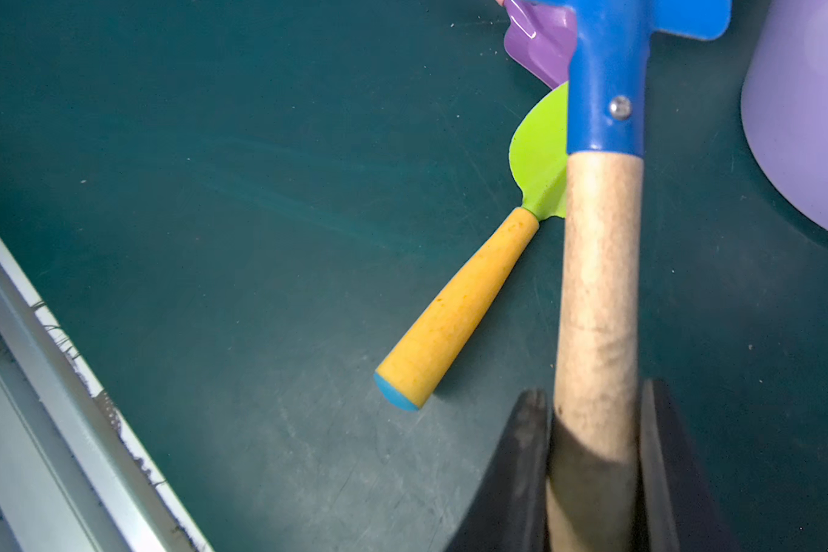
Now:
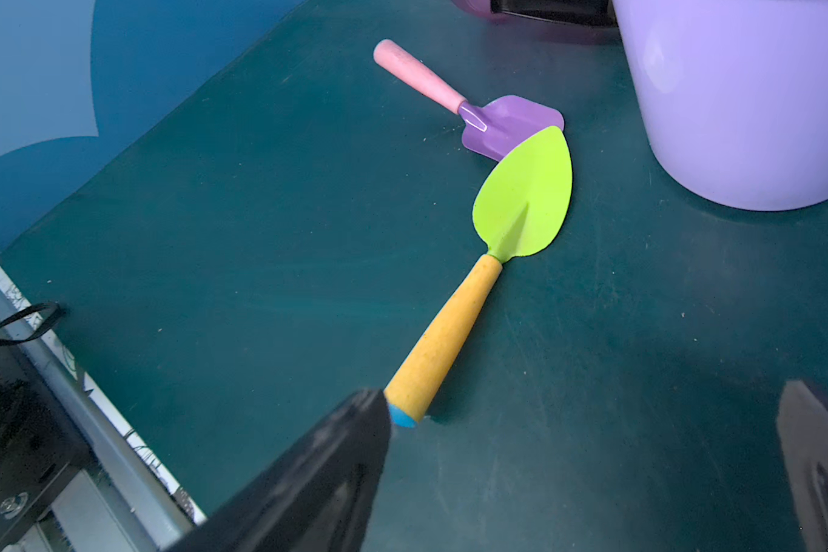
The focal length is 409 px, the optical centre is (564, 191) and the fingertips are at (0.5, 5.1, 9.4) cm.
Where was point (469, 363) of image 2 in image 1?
[483, 336]
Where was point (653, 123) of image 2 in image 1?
[758, 99]
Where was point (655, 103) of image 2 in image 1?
[784, 77]
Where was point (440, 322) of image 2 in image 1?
[461, 287]
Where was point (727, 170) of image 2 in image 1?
out of view
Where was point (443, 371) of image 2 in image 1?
[457, 350]
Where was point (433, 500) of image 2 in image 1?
[426, 490]
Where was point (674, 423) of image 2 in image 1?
[723, 471]
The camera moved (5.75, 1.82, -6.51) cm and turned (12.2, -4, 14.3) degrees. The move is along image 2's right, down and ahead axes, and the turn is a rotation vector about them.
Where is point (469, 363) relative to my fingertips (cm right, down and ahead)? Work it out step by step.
Same point in image 1: (483, 336)
Lens distortion: small
With the camera's turn undone = (483, 336) rotated by (-12.2, 4, -14.3) degrees = (558, 455)
Disparity in y = 455 − 363 = 92 px
Pixels from centre = 455 − 191 = 264 px
Depth = (focal length × move down − pixels from centre × move ahead) ÷ disparity = (409 × 1.82 − 264 × (-6.51)) ÷ 92 = (744.38 − (-1718.64)) ÷ 92 = 2463.02 ÷ 92 = 26.8 cm
Right of the camera ≈ -6.2 cm
Down from the camera ≈ 10.5 cm
Offset = (right, down, depth) − fingertips = (-6.2, 10.5, 26.8) − (0.5, 5.1, 9.4) = (-6.7, 5.4, 17.4) cm
Between the fingers? no
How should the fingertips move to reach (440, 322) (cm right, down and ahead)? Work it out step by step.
Same point in image 1: (461, 287)
Lens distortion: small
With the camera's turn undone = (461, 287) rotated by (-12.2, 4, -14.3) degrees = (523, 404)
Disparity in x = 523 − 440 = 83 px
Pixels from centre = 523 − 564 = -41 px
Depth = (focal length × move right − pixels from centre × move ahead) ÷ disparity = (409 × 5.75 − (-41) × (-6.51)) ÷ 83 = (2351.75 − 266.91) ÷ 83 = 2084.84 ÷ 83 = 25.1 cm
Right of the camera ≈ -7.6 cm
Down from the camera ≈ 7.5 cm
Offset = (right, down, depth) − fingertips = (-7.6, 7.5, 25.1) − (0.5, 5.1, 9.4) = (-8.1, 2.4, 15.7) cm
Between the fingers? no
